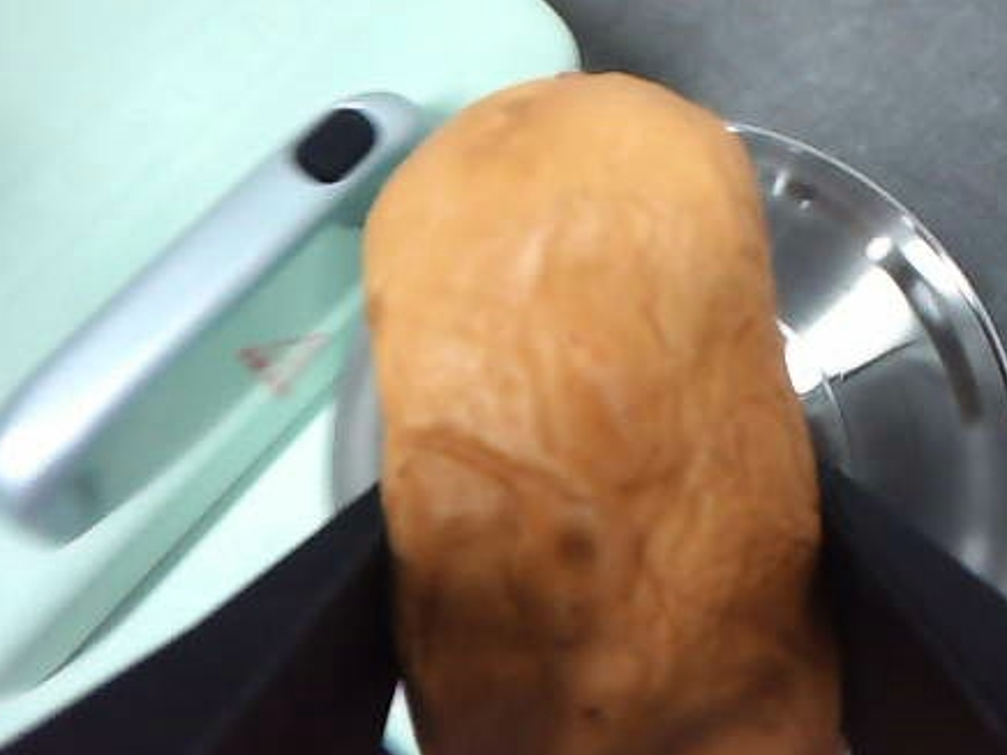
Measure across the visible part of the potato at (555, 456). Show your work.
Actual size ~ 4.3 cm
Opposite edges: (381, 475), (806, 429)
Size in the image = sqrt((806 - 381)**2 + (475 - 429)**2) = 427 px
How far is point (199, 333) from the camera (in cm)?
24.8
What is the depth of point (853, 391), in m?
0.274
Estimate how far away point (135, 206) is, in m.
0.290
